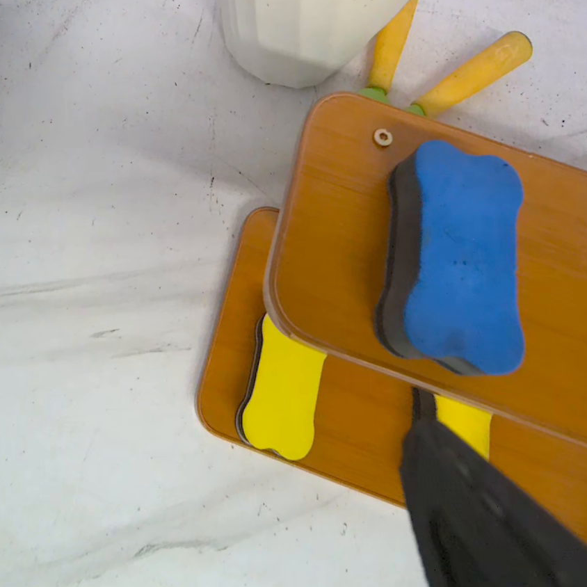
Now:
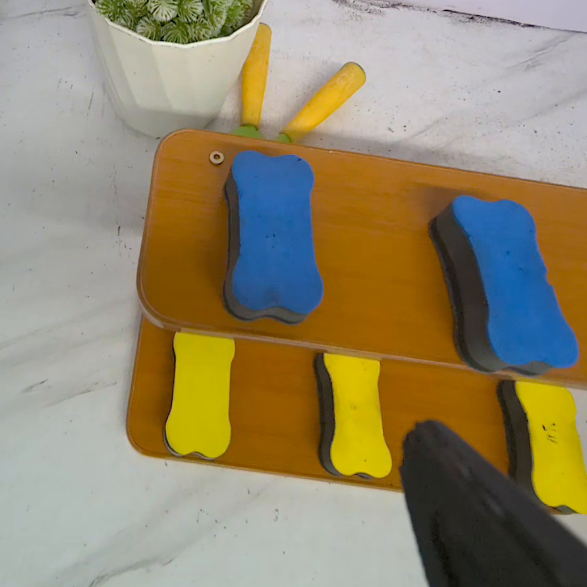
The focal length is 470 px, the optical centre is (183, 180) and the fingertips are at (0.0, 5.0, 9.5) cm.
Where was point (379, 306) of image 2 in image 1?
[572, 373]
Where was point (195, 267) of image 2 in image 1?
[341, 273]
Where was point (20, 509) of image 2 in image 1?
[77, 457]
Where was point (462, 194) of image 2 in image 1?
out of view
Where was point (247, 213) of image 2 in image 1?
[431, 225]
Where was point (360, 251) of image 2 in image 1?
[557, 296]
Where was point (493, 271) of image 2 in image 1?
out of view
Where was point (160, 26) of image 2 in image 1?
out of view
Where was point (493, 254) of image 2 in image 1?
out of view
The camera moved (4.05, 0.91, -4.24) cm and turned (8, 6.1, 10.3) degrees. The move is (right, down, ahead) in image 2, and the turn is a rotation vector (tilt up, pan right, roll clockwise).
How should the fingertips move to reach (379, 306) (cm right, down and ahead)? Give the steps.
Match in image 1: (572, 373)
Lens distortion: small
Without the rotation = (572, 373) rotated by (-8, -6.1, -10.3) degrees = (545, 366)
Shift in x = 545 - 379 = 166 px
Pixels from centre = 545 - 183 = 362 px
Depth = (focal length * move right - pixels from centre * move ahead) / shift = (470 * 4.05 - 362 * (-4.24)) / 166 = (1903.5 - (-1534.88)) / 166 = 3438.38 / 166 = 20.7 cm
Right of the camera ≈ 8.6 cm
Down from the camera ≈ 5.2 cm
Offset = (right, down, depth) - fingertips = (8.6, 5.2, 20.7) - (0.0, 5.0, 9.5) = (8.6, 0.2, 11.2) cm
Between the fingers? no
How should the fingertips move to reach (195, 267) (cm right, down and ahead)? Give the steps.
Match in image 1: (341, 273)
Lens distortion: small
Without the rotation = (341, 273) rotated by (-8, -6.1, -10.3) degrees = (311, 313)
Shift in x = 311 - 195 = 116 px
Pixels from centre = 311 - 183 = 128 px
Depth = (focal length * move right - pixels from centre * move ahead) / shift = (470 * 4.05 - 128 * (-4.24)) / 116 = (1903.5 - (-542.72)) / 116 = 2446.22 / 116 = 21.1 cm
Right of the camera ≈ 0.5 cm
Down from the camera ≈ 3.6 cm
Offset = (right, down, depth) - fingertips = (0.5, 3.6, 21.1) - (0.0, 5.0, 9.5) = (0.5, -1.4, 11.6) cm
Between the fingers? no
